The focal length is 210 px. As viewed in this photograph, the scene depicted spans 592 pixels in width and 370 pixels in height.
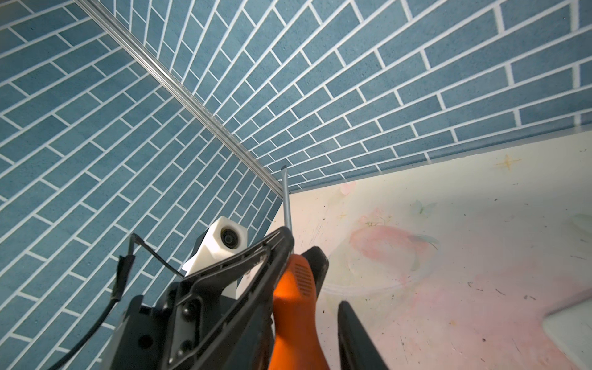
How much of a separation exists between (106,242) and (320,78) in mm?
651

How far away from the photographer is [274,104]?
0.575 metres

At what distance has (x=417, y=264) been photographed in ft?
1.160

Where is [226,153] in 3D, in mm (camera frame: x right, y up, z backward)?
(-279, 139, -777)

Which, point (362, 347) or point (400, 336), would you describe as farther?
point (400, 336)

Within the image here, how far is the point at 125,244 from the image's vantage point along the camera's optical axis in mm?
556

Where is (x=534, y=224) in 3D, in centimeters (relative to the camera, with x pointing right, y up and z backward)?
(31.8, -3.8, -28.4)

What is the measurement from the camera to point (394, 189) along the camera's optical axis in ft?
1.609

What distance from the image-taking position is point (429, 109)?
413 millimetres

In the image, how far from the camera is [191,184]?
0.683 metres

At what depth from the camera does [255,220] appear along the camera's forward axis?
82.1 centimetres

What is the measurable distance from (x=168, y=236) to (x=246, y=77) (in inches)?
19.07

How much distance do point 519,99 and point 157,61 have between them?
0.881 m

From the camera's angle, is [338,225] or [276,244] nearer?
[276,244]

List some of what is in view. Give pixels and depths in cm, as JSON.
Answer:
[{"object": "screwdriver", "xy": [294, 304], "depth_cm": 9.3}]

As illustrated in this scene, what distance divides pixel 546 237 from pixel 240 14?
2.020 ft

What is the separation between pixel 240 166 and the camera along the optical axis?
0.811m

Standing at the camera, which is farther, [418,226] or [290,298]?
[418,226]
